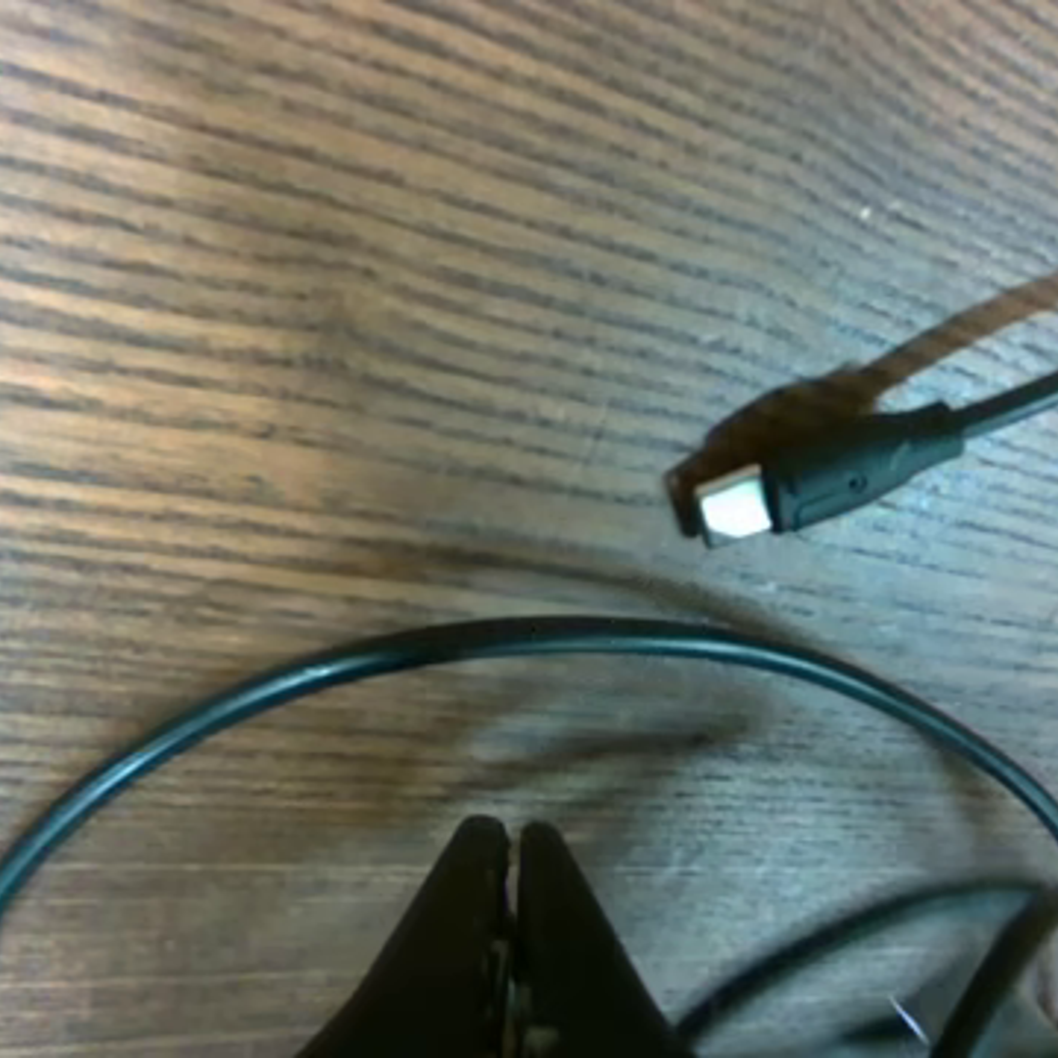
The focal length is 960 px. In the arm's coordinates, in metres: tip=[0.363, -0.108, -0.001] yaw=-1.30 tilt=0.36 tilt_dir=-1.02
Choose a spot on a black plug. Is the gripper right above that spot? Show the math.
Black plug: pixel (830, 474)
Spot straight below the gripper: (476, 796)
Offset right in the picture: about 0.037 m
Offset up in the picture: about 0.036 m
Picture right, in the arm's axes = (cos(yaw), sin(yaw)) = (cos(-1.30), sin(-1.30)) = (0.267, -0.964)
Picture up, in the arm's axes = (-sin(yaw), cos(yaw)) = (0.964, 0.267)
Move = offset right * picture right + offset up * picture up = 0.037 * (0.267, -0.964) + 0.036 * (0.964, 0.267) = (0.045, -0.026) m
Target = tip + move = (0.363, -0.108) + (0.045, -0.026) = (0.408, -0.134) m
Distance to move = sqrt(0.045^2 + (-0.026)^2) = 0.052 m
Lined up (within 0.02 m)? 0.052 >= 0.02, so no
